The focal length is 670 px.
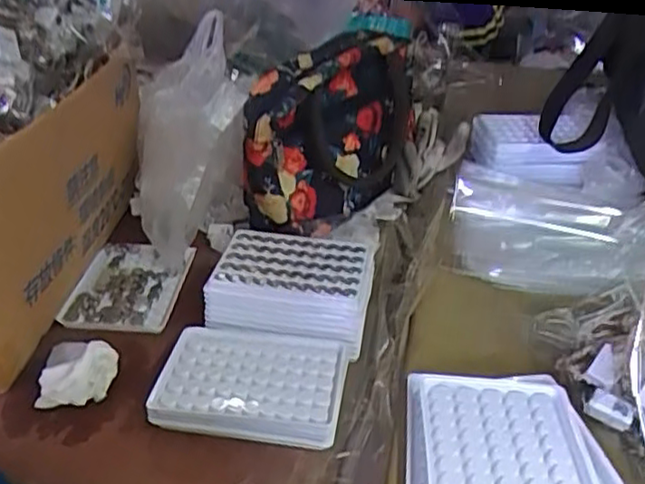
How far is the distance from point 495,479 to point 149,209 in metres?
0.395

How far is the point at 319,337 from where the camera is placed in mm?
524

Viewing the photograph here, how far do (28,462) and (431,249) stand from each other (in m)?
0.362

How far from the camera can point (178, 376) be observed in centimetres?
48.3

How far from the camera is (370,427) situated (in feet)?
1.542

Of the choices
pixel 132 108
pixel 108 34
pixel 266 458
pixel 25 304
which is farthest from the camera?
pixel 132 108

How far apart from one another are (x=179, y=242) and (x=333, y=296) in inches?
6.80

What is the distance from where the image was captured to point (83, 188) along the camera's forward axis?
58.9cm

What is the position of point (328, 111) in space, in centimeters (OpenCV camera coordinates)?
(0.6, -12.9, 66.2)

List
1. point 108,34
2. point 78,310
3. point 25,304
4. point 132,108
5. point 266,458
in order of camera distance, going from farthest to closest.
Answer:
point 132,108
point 108,34
point 78,310
point 25,304
point 266,458

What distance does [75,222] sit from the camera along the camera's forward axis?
57.9 cm

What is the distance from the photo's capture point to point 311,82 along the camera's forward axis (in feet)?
1.998

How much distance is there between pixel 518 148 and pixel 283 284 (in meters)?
0.325

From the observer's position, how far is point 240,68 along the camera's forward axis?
0.827 m

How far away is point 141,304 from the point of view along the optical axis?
582 millimetres

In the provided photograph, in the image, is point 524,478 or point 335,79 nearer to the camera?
point 524,478

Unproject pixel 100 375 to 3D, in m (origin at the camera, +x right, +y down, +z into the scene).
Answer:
(-0.164, 0.098, 0.494)

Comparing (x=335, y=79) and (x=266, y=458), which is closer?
(x=266, y=458)

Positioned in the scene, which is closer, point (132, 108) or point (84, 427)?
point (84, 427)

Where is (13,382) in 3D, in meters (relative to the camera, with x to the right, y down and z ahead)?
(-0.228, 0.104, 0.495)

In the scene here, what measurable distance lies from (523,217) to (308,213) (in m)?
0.200

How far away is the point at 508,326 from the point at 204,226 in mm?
322

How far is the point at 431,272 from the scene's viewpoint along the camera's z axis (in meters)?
0.577
